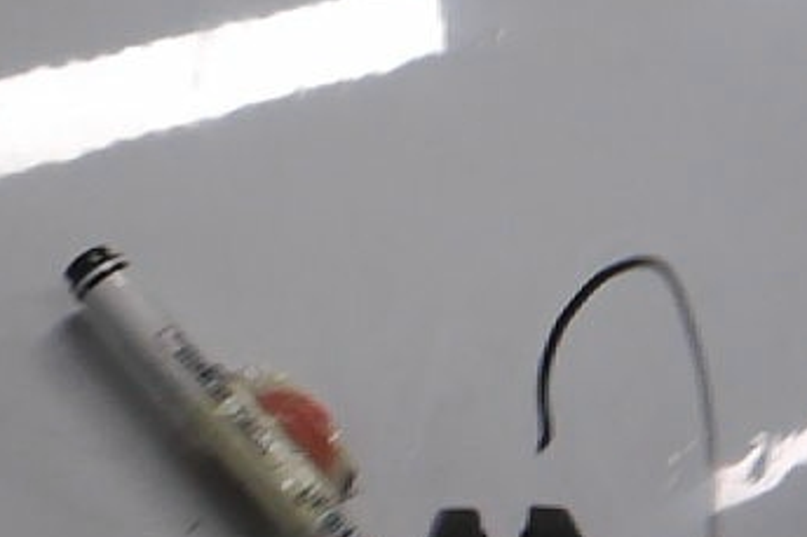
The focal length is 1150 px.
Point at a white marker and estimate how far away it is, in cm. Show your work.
Location: (231, 425)
Opposite edges: (209, 454), (263, 406)
Size in pixels = √((263 - 209)² + (454 - 406)²) = 72 px
Physical size ≈ 1.8 cm
Depth = focal length · physical size / size in pixels = 1150 · 1.8 / 72 = 28.8 cm
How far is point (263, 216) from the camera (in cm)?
33.1
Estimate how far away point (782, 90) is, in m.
0.43
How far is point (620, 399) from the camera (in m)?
0.35
